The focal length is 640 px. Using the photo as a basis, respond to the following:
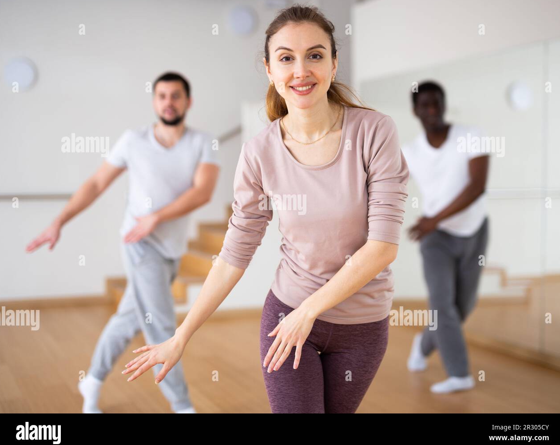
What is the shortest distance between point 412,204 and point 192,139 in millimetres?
2416

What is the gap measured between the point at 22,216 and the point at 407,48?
356cm

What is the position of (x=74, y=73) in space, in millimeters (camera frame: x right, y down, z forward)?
(-1869, -1358, 5822)

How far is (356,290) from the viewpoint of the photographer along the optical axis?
149cm

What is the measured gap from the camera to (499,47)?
13.1ft

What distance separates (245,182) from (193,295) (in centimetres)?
368

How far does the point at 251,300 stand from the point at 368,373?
3.65 m

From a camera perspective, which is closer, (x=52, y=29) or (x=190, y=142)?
(x=190, y=142)

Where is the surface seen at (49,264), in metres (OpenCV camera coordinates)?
(-2.08, 0.38, 5.78)

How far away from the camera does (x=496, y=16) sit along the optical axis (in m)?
3.99

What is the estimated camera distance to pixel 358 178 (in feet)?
4.96

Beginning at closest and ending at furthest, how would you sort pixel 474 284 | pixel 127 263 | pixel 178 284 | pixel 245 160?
pixel 245 160
pixel 127 263
pixel 474 284
pixel 178 284

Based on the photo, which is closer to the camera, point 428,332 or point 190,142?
point 190,142

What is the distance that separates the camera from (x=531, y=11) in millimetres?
3754

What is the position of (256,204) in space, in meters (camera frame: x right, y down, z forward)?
(-0.06, -0.04, 1.60)

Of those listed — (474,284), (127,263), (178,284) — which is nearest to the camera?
(127,263)

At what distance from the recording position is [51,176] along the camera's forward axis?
574 cm

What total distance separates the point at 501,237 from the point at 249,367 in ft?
5.98

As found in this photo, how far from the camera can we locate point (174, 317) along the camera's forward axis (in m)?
2.94

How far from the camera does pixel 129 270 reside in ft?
9.63

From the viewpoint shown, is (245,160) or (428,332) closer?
(245,160)

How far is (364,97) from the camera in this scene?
5417 millimetres
